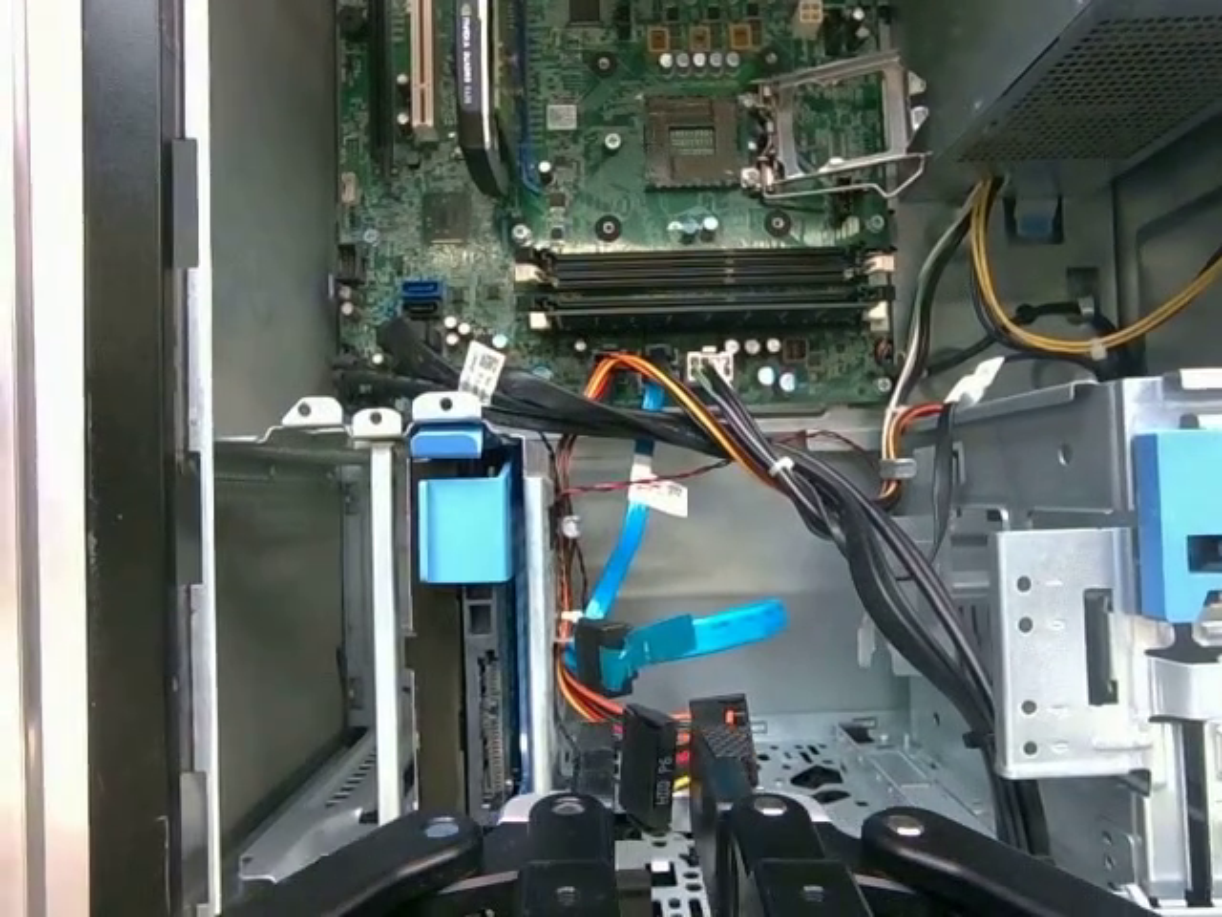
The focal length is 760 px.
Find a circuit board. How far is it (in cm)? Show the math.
Position in the image: (631, 148)
Edge pixels: (340, 205), (884, 205)
Span in the image = 884 − 340 = 544 px
Real span ≈ 24.0 cm
Depth = focal length × real span / span in the image = 760 × 24.0 / 544 = 33.5 cm
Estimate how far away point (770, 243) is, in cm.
33.4
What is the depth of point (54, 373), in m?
0.352
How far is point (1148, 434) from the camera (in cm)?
18.0
